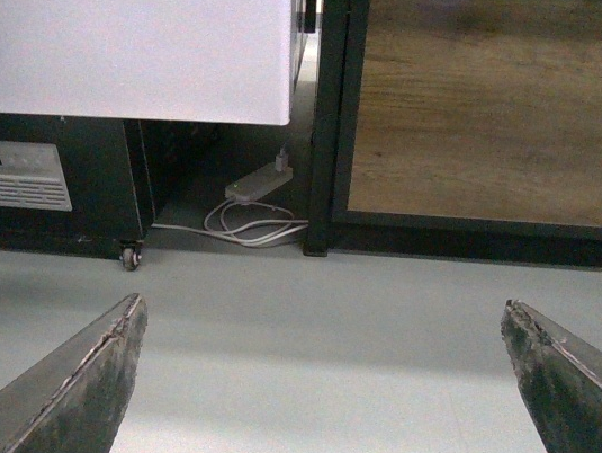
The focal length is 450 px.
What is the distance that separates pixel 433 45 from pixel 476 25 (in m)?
0.076

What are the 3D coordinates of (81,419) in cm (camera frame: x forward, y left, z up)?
(7.4, 3.7, -3.2)

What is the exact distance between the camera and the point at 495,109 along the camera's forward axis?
34.03 inches

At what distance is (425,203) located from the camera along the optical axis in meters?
0.981

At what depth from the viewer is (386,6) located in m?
0.770

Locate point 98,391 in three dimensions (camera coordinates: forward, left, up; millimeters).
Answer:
(79, 36, -29)

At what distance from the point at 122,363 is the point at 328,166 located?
32.50 inches

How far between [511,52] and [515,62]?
0.021m

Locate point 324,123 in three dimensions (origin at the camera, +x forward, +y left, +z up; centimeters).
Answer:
(84.7, -4.4, 19.4)

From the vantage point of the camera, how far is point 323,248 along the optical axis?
0.998 metres

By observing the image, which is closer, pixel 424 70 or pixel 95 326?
pixel 95 326

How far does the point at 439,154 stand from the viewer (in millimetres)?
919

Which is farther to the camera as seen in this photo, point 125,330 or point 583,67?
point 583,67

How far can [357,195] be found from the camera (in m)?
0.973

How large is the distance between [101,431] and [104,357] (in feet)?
0.047

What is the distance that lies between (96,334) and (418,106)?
2.838 feet

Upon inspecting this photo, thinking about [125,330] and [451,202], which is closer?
[125,330]

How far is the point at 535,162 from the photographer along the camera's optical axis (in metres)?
0.895

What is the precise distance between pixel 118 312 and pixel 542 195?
999 mm

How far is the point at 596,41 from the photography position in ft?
2.525

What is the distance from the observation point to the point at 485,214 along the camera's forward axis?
0.984 meters
